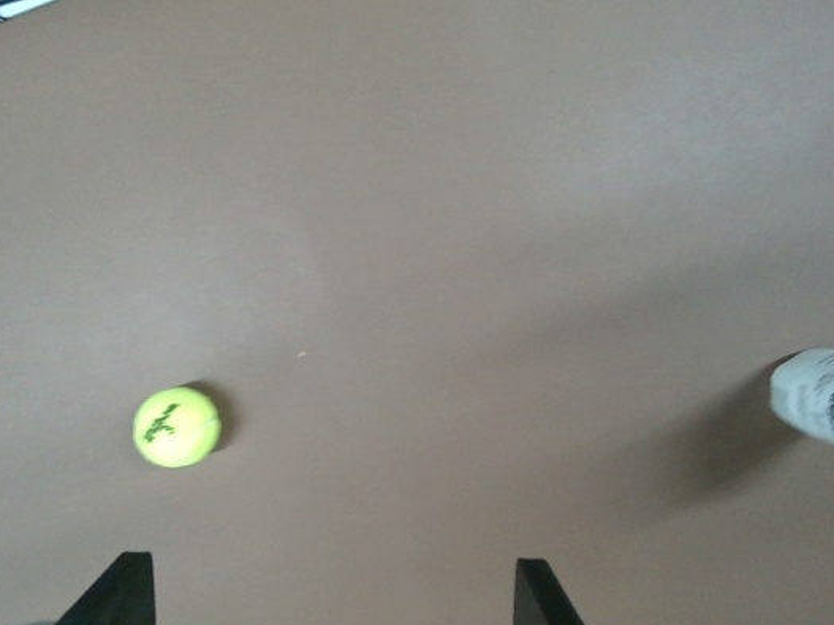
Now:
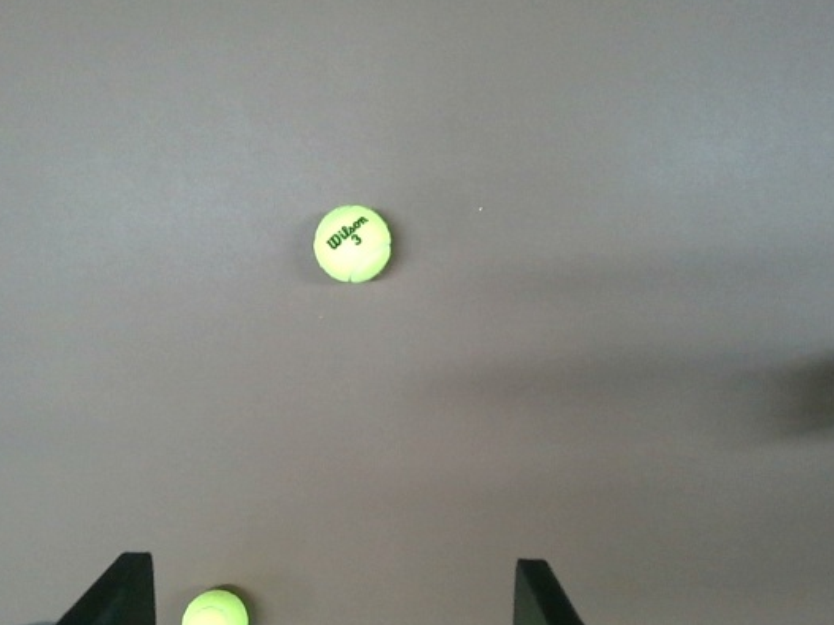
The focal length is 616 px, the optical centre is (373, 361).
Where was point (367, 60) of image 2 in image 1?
[149, 241]
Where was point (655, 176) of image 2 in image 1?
[468, 274]
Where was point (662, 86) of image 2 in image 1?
[445, 186]
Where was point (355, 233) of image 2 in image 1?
[165, 423]
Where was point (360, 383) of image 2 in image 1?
[237, 554]
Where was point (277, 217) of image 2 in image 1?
[107, 413]
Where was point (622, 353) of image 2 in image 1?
[493, 457]
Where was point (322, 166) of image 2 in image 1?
[135, 353]
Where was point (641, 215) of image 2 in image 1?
[467, 316]
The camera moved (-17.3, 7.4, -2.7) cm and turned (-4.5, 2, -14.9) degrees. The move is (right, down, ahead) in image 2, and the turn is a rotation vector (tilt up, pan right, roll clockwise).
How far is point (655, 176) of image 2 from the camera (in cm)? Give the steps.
Same point in image 1: (468, 274)
Lens distortion: small
Without the rotation = (468, 274) rotated by (4.5, -2, 14.9) degrees = (473, 250)
Disparity in x = 473 - 655 = -182 px
Pixels from centre = 473 - 373 = 100 px
Depth = (focal length * move right - pixels from centre * move ahead) / disparity = (616 * (-17.3) - 100 * (-2.7)) / (-182) = (-10656.8 - (-270)) / (-182) = -10386.8 / (-182) = 57.1 cm
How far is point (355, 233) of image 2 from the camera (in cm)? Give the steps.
Same point in image 1: (165, 423)
Lens distortion: small
Without the rotation = (165, 423) rotated by (4.5, -2, 14.9) degrees = (138, 317)
Disparity in x = 138 - 355 = -217 px
Pixels from centre = 138 - 373 = -235 px
Depth = (focal length * move right - pixels from centre * move ahead) / disparity = (616 * (-17.3) - (-235) * (-2.7)) / (-217) = (-10656.8 - 634.5) / (-217) = -11291.3 / (-217) = 52.0 cm
